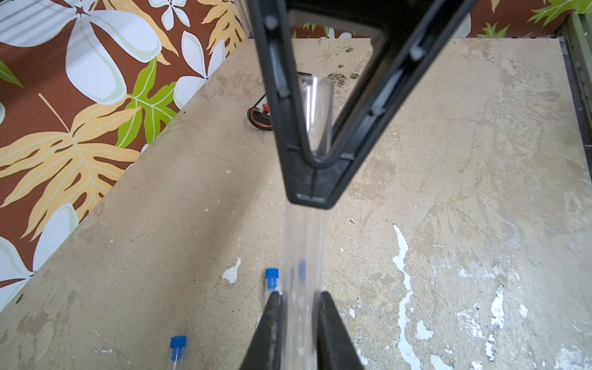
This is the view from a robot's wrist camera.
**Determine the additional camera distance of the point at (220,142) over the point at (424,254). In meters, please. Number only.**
0.184

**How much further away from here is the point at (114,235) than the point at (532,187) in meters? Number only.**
0.112

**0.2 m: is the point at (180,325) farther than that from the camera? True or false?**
true

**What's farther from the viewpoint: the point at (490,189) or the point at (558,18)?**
point at (558,18)

